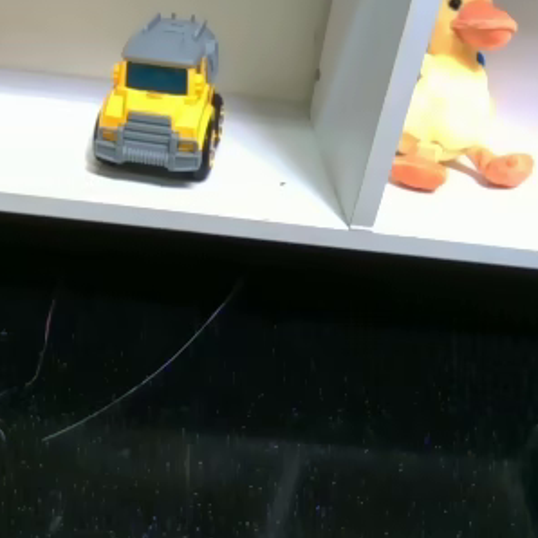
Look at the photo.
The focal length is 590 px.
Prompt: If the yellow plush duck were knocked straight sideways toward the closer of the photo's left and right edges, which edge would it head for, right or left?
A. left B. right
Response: B

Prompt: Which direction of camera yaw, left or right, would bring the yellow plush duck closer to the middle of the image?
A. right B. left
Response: A

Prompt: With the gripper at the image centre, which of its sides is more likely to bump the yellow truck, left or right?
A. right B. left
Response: B

